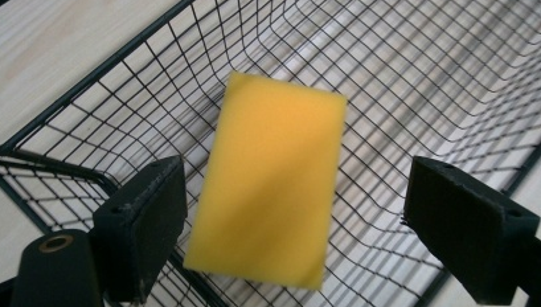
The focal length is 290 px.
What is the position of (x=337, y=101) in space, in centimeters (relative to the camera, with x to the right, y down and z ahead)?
(3.8, -2.9, 16.1)

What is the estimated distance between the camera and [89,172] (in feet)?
0.513

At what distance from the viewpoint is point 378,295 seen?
17.3cm

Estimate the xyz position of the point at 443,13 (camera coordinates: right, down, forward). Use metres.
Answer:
(0.129, -0.104, 0.211)

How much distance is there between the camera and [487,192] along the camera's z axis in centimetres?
6.9

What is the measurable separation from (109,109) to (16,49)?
0.075 m

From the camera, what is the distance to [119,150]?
0.179 m

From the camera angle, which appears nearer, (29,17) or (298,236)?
(298,236)

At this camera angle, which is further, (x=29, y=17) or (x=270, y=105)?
(x=29, y=17)

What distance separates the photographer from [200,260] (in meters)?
0.138

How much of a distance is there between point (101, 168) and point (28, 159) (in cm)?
6.4

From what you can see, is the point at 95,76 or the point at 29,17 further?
the point at 29,17

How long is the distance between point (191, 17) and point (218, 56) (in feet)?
0.146

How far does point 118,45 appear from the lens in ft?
0.629

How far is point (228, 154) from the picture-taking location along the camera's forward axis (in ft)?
0.490

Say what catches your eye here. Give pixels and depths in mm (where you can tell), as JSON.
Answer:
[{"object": "yellow rectangular foam sponge", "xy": [269, 183], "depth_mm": 147}, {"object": "black rectangular wire-mesh basket", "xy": [414, 73]}]

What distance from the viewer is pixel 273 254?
141 mm

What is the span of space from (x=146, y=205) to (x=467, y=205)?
0.079 metres
